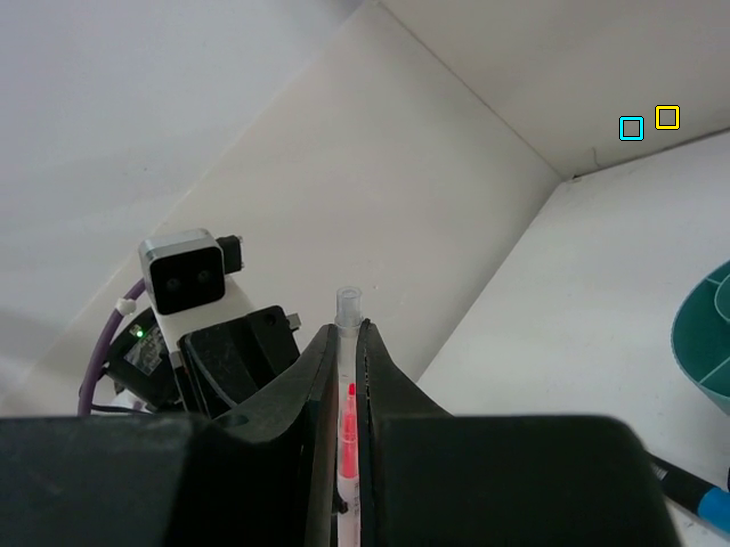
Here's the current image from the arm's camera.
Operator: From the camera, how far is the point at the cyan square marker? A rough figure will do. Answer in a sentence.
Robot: From where the picture was taken, the point at the cyan square marker is about 76 centimeters away.
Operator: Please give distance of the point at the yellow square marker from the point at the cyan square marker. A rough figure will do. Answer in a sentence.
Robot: The point at the cyan square marker lies at a distance from the point at the yellow square marker of about 7 centimeters.
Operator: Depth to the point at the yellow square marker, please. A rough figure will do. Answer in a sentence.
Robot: From the lens, the point at the yellow square marker is about 70 centimeters away.
